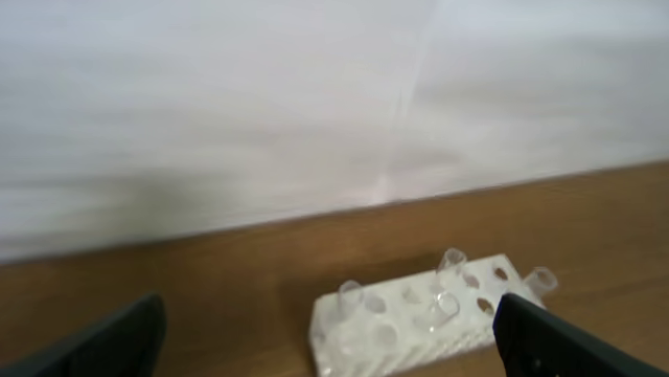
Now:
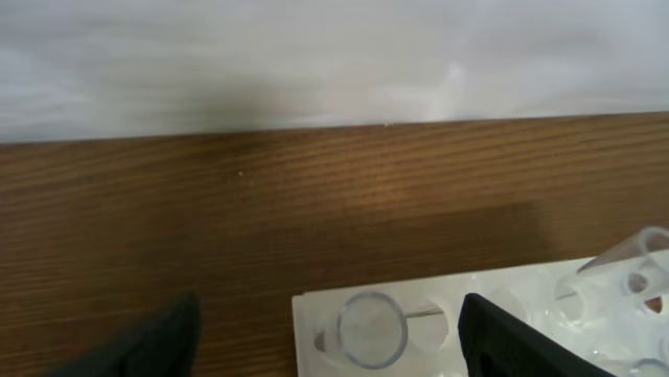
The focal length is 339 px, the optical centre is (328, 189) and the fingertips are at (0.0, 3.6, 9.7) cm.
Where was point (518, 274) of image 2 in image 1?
[412, 279]
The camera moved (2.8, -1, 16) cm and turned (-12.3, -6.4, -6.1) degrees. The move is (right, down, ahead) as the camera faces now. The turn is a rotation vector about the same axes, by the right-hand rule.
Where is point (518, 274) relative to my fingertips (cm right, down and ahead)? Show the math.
Match in image 1: (412, 279)
Lens distortion: small
Corrected for the turn = (412, 279) rotated by (12.3, 6.4, 6.1) degrees = (443, 216)
Disparity in x = 443 - 518 = -75 px
Pixels from centre = 443 - 328 = 115 px
Depth = (focal length * move right - pixels from centre * move ahead) / disparity = (339 * 2.8 - 115 * 16) / (-75) = (949.2 - 1840) / (-75) = -890.8 / (-75) = 11.9 cm
Right of the camera = (x - centre x) * depth / focal length = (518 - 328) * 11.9 / 339 = 6.7 cm
Down from the camera = (y - centre y) * depth / focal length = (274 - 189) * 11.9 / 339 = 3.0 cm
From the fingertips = (right, down, depth) - fingertips = (6.7, 3.0, 11.9) - (0.0, 3.6, 9.7) = (6.7, -0.6, 2.2) cm
Between the fingers? no
